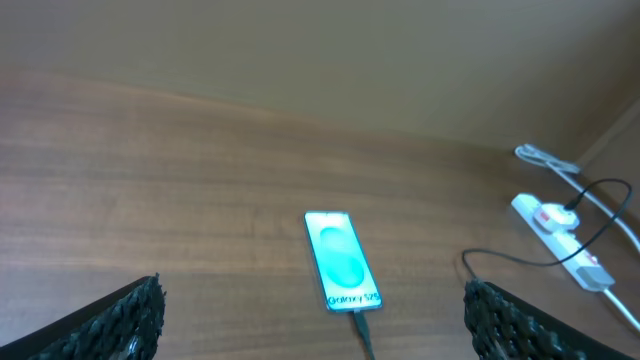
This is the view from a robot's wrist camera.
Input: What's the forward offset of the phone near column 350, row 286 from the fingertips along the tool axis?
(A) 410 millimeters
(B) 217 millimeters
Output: (B) 217 millimeters
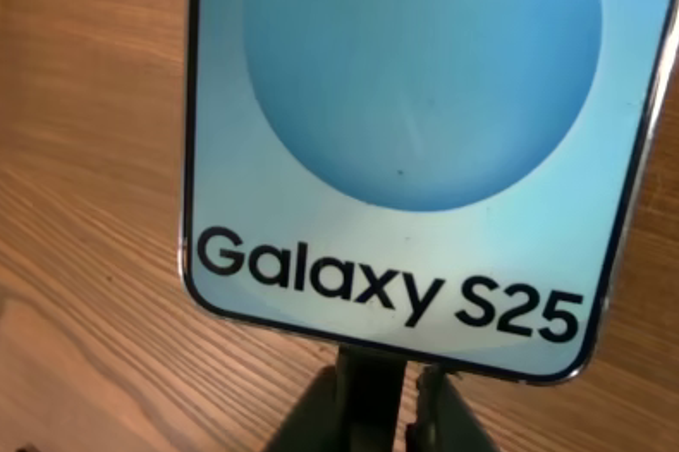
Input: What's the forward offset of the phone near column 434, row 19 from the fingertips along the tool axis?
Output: 5 millimeters.
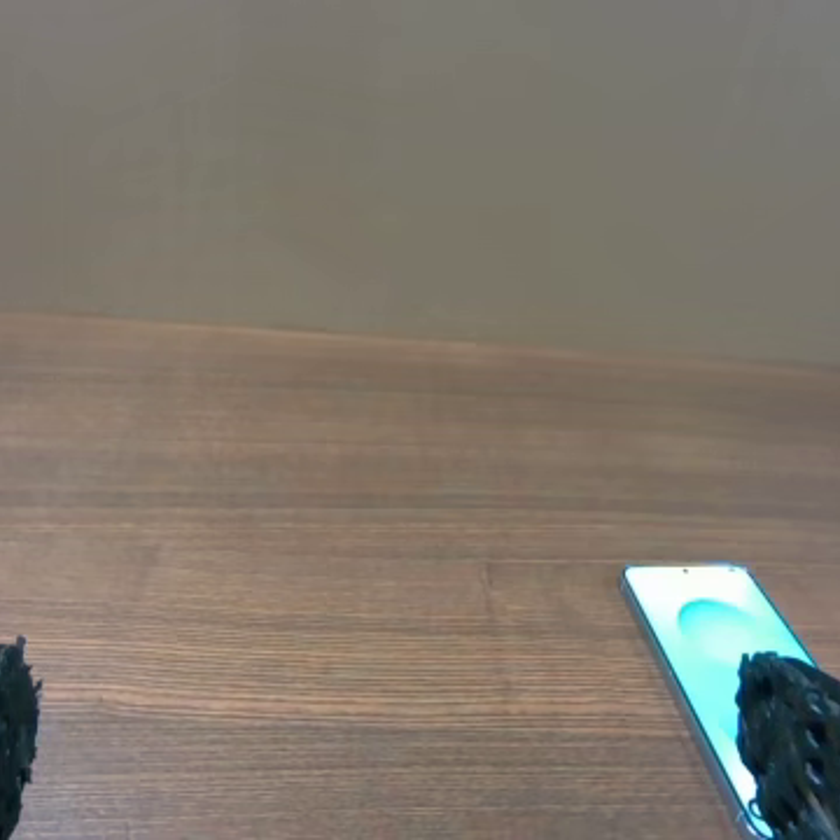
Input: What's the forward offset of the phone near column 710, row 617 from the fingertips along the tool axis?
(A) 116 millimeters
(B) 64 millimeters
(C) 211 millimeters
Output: (C) 211 millimeters
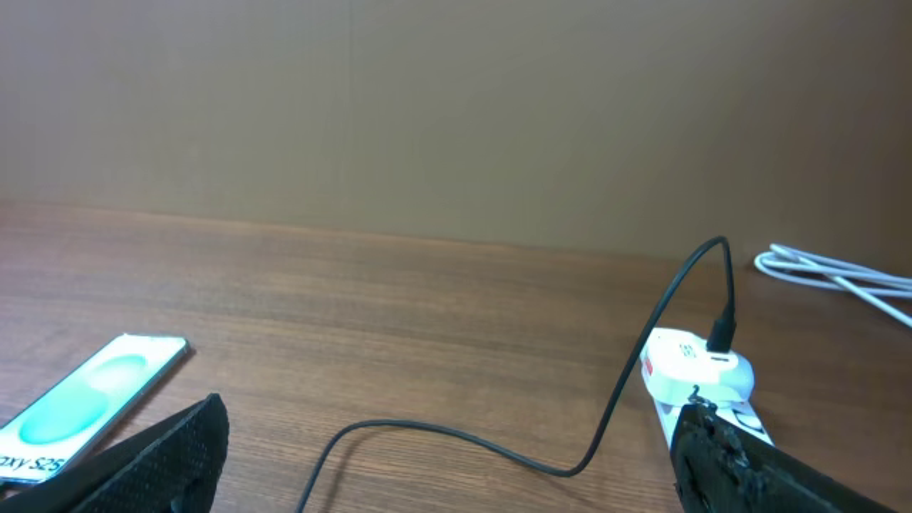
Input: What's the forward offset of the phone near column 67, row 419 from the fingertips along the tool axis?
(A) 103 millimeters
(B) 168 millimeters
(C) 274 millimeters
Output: (B) 168 millimeters
